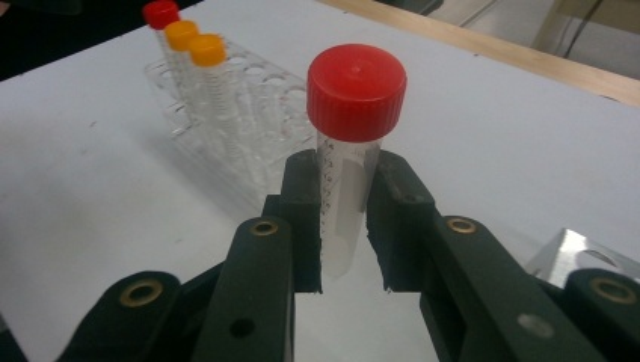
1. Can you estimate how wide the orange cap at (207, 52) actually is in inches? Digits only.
0.8
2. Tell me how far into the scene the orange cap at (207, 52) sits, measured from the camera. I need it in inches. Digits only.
7.4
